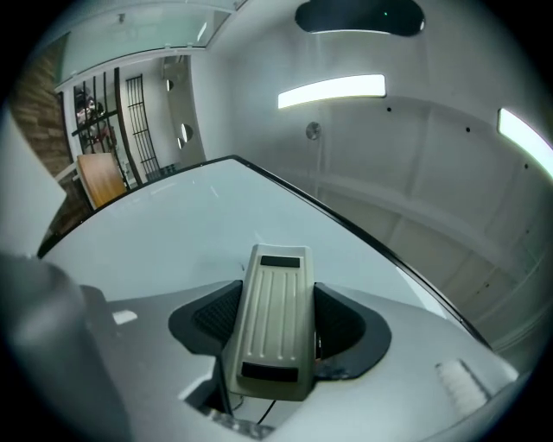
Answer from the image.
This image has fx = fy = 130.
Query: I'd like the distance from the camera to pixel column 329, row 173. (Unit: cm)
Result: 139.3 centimeters
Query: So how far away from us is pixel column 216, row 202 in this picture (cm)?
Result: 20.5 centimeters
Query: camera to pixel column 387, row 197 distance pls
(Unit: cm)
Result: 106.0 centimeters
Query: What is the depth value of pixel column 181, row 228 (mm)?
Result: 159 millimeters
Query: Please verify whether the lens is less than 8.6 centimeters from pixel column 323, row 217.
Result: No
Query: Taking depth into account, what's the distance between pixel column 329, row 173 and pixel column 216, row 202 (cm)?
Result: 146.1 centimeters
